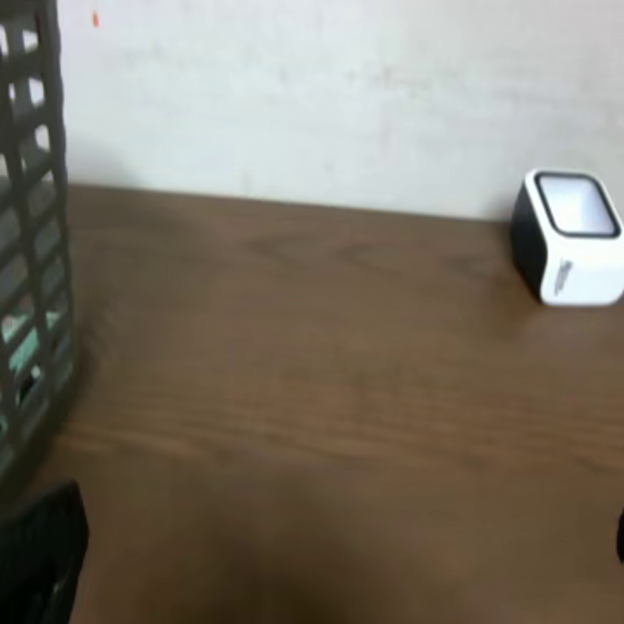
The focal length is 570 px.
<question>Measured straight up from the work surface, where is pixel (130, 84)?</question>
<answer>It's 111 millimetres up.</answer>
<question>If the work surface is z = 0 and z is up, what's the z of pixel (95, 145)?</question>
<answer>It's 47 millimetres up.</answer>
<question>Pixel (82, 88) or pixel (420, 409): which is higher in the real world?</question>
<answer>Pixel (82, 88) is higher.</answer>
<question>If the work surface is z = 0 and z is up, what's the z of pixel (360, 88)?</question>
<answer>It's 128 millimetres up.</answer>
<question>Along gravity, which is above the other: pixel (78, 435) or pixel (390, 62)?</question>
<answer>Pixel (390, 62) is higher.</answer>
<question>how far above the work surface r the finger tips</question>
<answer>I'd estimate 214 millimetres.</answer>
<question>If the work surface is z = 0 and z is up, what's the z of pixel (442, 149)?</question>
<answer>Its height is 75 millimetres.</answer>
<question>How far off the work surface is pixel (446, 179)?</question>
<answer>It's 42 millimetres up.</answer>
